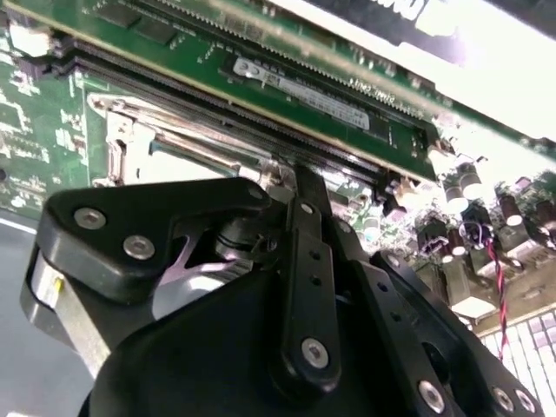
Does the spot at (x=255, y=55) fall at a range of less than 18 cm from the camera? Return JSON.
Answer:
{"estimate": true}
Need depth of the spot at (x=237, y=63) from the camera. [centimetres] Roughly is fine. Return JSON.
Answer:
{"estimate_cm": 11}
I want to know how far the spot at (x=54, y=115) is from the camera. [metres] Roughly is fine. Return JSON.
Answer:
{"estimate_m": 0.16}
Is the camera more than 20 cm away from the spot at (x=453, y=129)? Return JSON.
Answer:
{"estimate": false}
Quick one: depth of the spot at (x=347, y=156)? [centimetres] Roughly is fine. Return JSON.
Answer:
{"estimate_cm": 15}
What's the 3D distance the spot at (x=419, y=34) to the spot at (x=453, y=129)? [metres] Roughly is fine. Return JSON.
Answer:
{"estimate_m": 0.10}
